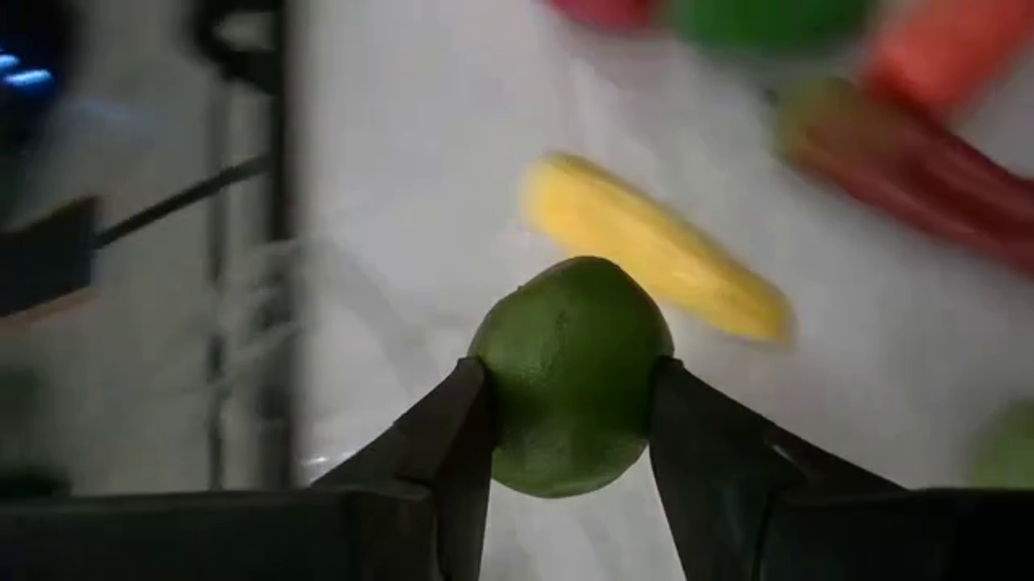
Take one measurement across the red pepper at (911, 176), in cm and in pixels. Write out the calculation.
Real size ~ 3.2 cm
Endpoints: (893, 215), (937, 125)
Size in pixels = sqrt((937 - 893)**2 + (215 - 125)**2) = 100 px
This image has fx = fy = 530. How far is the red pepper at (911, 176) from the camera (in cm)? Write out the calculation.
Distance from the camera = focal length * real size / size in pixels = 530 * 3.2 / 100 = 17.0 cm
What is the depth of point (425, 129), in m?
0.313
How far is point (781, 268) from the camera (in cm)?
21.4
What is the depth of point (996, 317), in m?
0.181
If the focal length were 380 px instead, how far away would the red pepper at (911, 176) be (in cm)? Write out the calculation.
Distance from the camera = focal length * real size / size in pixels = 380 * 3.2 / 100 = 12.2 cm
